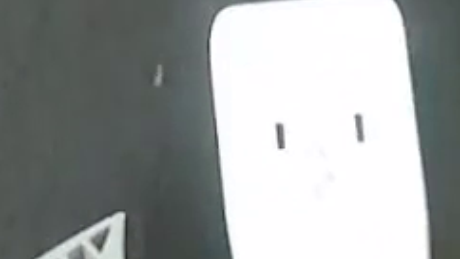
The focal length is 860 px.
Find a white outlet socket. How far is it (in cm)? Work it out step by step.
Location: (320, 164)
Endpoints: (223, 205), (425, 185)
Span in the image = sqrt((425 - 223)**2 + (205 - 185)**2) = 203 px
Actual span ~ 2.9 cm
Distance = focal length * actual span / span in the image = 860 * 2.9 / 203 = 12.3 cm
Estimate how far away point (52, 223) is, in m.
0.140
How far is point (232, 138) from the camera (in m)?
0.123
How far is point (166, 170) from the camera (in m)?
0.141
